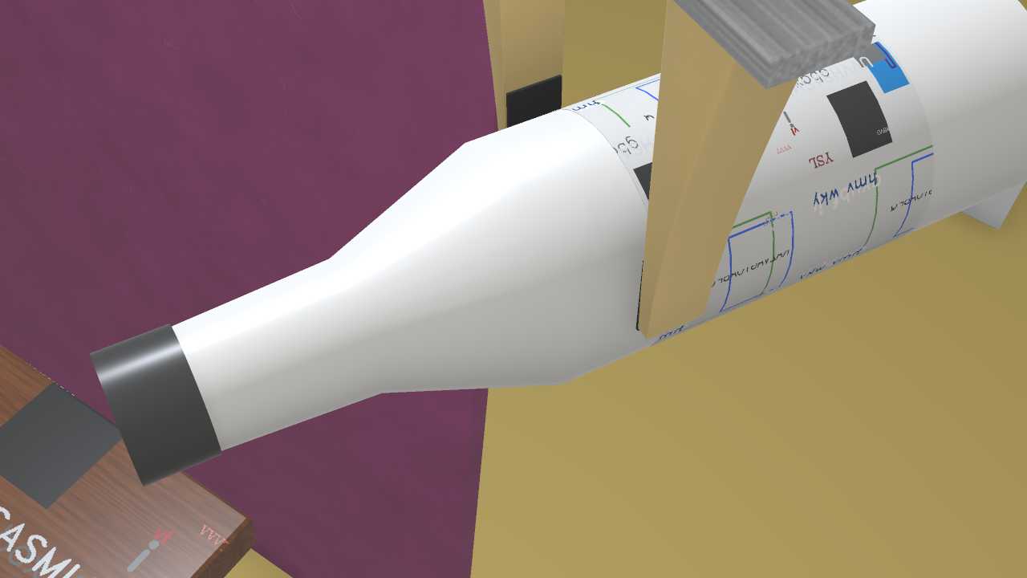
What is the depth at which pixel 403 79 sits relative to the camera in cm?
66.0

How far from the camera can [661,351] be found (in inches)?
60.52

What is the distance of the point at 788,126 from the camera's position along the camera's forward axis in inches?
10.79

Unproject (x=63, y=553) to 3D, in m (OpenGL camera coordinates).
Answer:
(-0.230, -0.135, -0.625)

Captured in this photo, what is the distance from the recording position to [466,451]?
2.932 ft

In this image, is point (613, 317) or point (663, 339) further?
point (663, 339)

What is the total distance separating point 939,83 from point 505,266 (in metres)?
0.115

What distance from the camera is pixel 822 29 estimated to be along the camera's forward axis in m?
0.185

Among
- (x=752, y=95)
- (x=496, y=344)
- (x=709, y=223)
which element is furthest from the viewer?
(x=496, y=344)

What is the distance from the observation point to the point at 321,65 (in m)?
0.695

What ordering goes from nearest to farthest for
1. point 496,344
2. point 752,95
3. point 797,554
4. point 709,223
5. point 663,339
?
point 752,95 → point 709,223 → point 496,344 → point 663,339 → point 797,554

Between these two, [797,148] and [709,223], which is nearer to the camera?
[709,223]

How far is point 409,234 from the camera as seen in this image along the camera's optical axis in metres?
0.260

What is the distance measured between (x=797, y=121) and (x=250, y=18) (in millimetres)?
495

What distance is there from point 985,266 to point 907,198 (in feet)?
4.871

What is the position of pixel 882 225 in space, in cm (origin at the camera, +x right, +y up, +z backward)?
(8.8, 1.5, -29.2)

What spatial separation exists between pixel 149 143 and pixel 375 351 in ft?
2.189

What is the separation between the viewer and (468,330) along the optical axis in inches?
10.14

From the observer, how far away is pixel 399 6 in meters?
0.624

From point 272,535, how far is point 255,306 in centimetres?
105.3

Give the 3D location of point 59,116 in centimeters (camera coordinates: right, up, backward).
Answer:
(-34.5, 13.1, -92.8)
